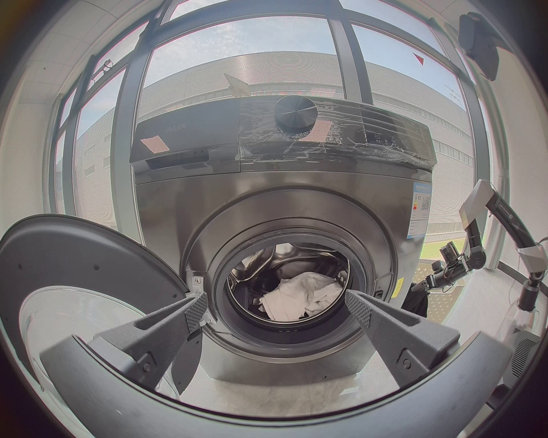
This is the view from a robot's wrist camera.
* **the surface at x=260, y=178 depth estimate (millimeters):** 208
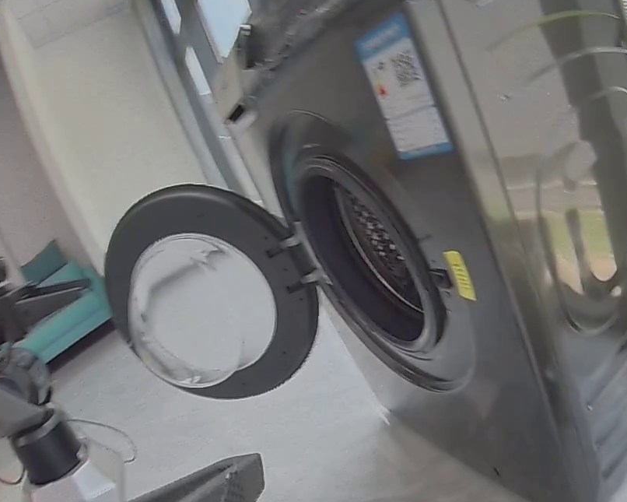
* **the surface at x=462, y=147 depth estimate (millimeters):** 285
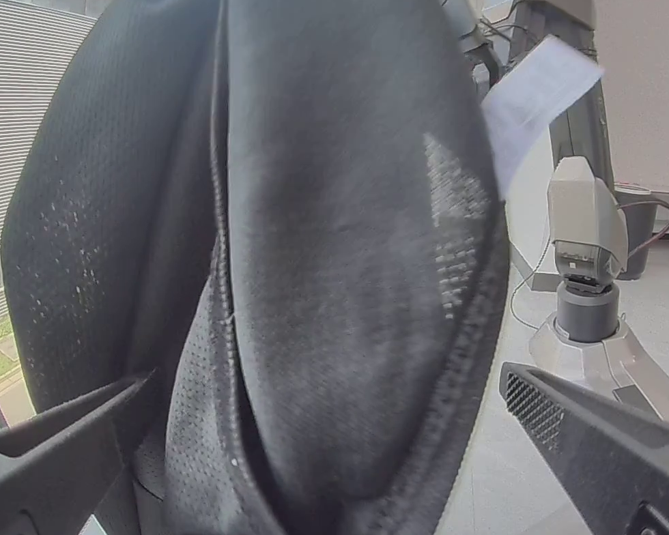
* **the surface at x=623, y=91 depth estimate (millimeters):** 1859
